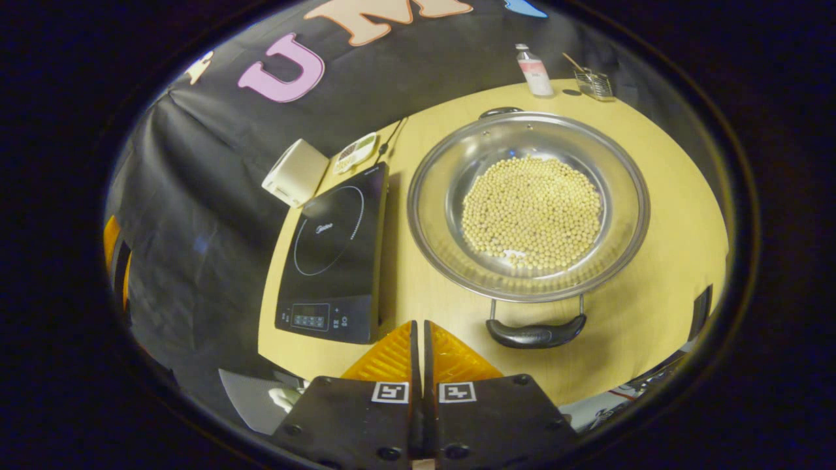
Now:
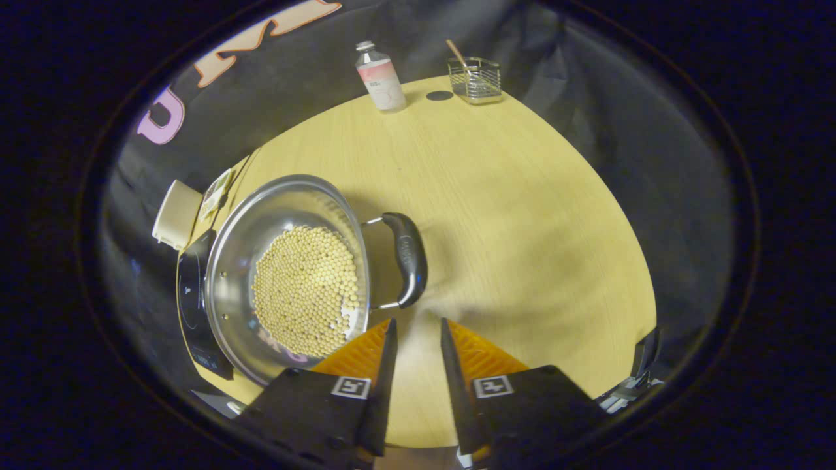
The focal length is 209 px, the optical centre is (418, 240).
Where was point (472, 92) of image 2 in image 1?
[598, 92]
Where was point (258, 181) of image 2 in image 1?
[429, 135]
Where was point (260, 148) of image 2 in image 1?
[412, 116]
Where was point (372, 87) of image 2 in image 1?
[533, 77]
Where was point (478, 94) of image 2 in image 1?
[602, 94]
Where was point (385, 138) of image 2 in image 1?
[555, 113]
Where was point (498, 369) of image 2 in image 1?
on the gripper
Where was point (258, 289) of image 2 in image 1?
[470, 205]
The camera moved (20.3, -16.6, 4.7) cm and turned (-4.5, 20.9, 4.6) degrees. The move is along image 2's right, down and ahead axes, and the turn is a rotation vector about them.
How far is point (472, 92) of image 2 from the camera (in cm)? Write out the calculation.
Same point in image 1: (598, 92)
Lens distortion: too large to triangulate
Depth by eye ≈ 26.6 cm
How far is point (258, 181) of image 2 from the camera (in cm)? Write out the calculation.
Same point in image 1: (429, 135)
Lens distortion: too large to triangulate
Depth by eye ≈ 35.3 cm
